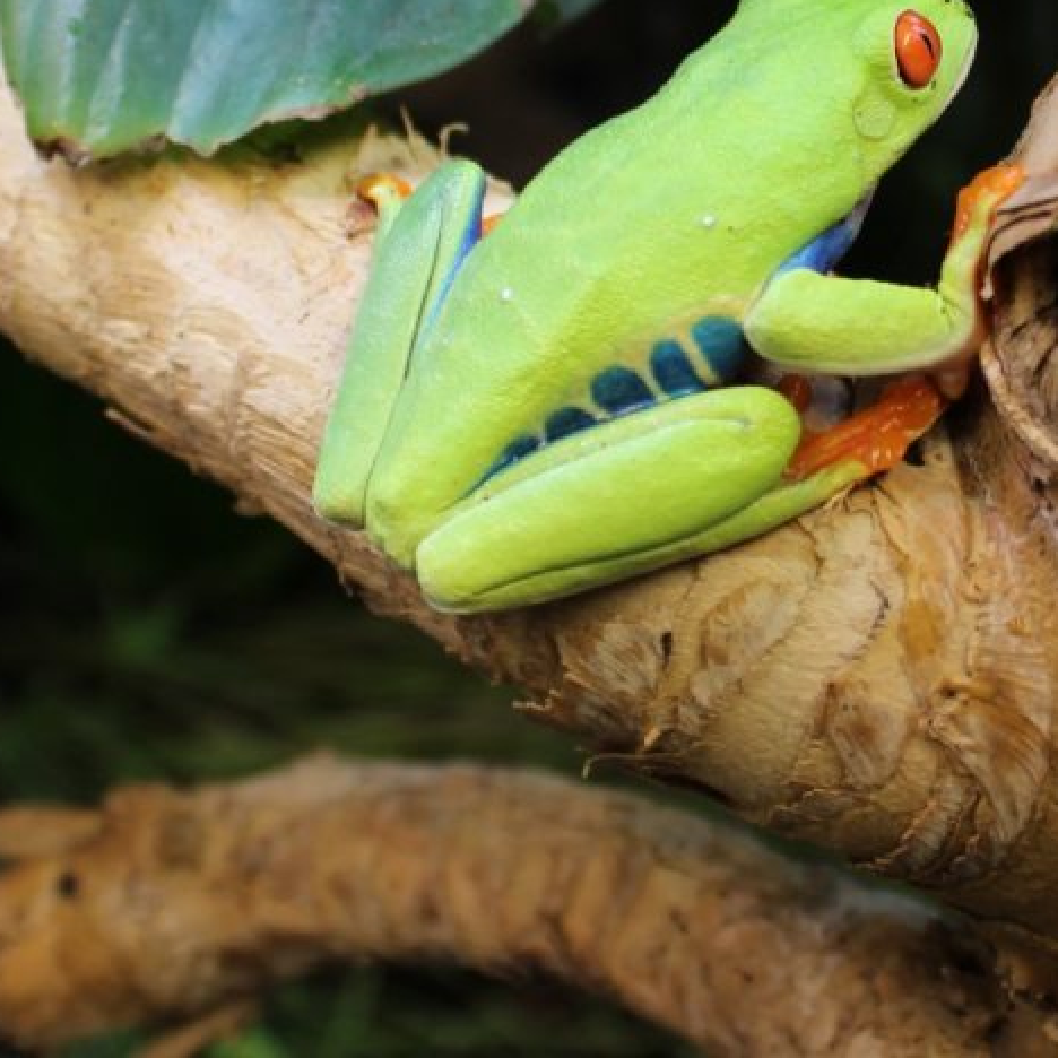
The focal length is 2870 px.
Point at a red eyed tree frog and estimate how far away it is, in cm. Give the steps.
Location: (661, 308)
Edge pixels: (376, 539), (973, 44)
Size in the image = √((973 - 376)² + (539 - 44)²) = 776 px
Physical size ≈ 5.5 cm
Distance = focal length · physical size / size in the image = 2870 · 5.5 / 776 = 20.3 cm
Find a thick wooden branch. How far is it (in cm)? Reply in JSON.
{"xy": [439, 894], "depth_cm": 24.3}
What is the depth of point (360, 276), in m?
0.218
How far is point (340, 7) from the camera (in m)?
0.228
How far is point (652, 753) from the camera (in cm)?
20.0
